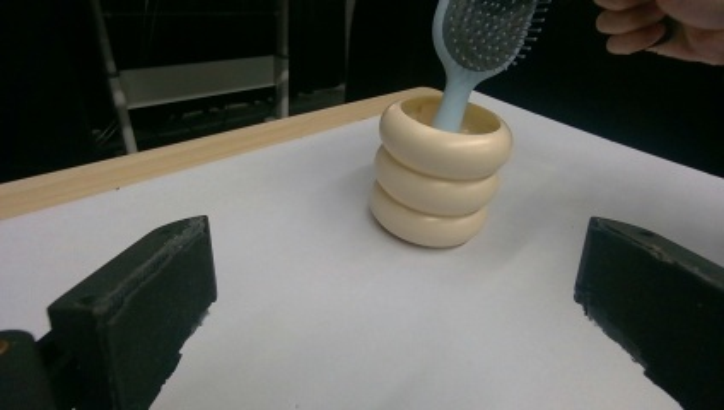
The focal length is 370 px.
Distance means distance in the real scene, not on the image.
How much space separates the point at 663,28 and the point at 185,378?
1.319 ft

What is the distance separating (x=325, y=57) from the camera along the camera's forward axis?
7.802 ft

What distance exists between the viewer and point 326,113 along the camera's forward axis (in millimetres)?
573

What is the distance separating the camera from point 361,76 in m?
1.704

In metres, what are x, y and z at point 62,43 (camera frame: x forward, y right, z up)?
(1.038, -0.845, 0.455)

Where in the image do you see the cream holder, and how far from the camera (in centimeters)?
(441, 171), 26.0 centimeters

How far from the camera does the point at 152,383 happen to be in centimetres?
6.4

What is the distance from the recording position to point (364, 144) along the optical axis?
450mm

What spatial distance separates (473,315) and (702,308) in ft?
0.670

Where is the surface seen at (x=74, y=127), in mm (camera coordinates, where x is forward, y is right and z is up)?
(1178, -923, 249)

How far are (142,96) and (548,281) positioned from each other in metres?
1.648

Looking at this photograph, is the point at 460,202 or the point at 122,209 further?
the point at 122,209

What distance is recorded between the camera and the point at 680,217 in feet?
1.316

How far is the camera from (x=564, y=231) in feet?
1.160

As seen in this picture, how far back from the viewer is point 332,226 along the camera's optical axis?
0.315 metres

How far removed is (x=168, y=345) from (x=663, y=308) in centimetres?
9.2

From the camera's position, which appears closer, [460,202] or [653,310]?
[653,310]

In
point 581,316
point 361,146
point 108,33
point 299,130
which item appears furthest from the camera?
point 108,33
